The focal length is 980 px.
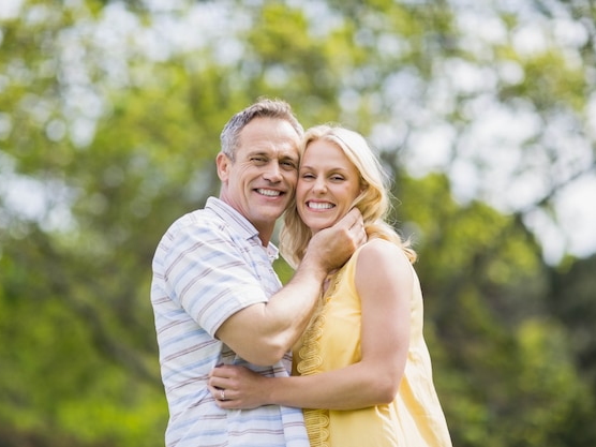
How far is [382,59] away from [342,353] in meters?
13.2

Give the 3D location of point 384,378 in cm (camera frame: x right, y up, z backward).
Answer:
(28, -51, -323)

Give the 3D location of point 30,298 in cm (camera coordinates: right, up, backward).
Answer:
(-519, -146, -1893)

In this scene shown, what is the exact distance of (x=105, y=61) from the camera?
1546 centimetres

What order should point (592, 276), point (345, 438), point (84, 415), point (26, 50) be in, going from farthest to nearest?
point (592, 276), point (84, 415), point (26, 50), point (345, 438)

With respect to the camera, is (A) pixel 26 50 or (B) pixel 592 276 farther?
(B) pixel 592 276

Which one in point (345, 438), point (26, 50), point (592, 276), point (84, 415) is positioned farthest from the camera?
point (592, 276)

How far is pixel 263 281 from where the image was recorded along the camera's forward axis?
11.4 feet

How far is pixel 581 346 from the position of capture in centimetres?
2274

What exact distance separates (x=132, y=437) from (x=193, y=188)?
5185 mm

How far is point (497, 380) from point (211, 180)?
24.7 ft

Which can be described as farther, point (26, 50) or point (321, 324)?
point (26, 50)

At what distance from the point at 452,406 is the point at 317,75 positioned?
229 inches

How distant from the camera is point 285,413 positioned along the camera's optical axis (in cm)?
331

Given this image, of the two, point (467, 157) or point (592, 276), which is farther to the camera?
point (592, 276)

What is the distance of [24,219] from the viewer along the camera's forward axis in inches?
639

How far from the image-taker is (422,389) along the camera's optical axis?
345cm

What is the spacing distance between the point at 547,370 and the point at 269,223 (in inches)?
652

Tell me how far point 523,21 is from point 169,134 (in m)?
6.00

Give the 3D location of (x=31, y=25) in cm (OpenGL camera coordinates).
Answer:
(-406, 302, -1485)

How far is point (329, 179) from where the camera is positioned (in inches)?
145

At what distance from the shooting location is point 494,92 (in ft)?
52.8

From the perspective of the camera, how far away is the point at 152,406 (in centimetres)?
1884
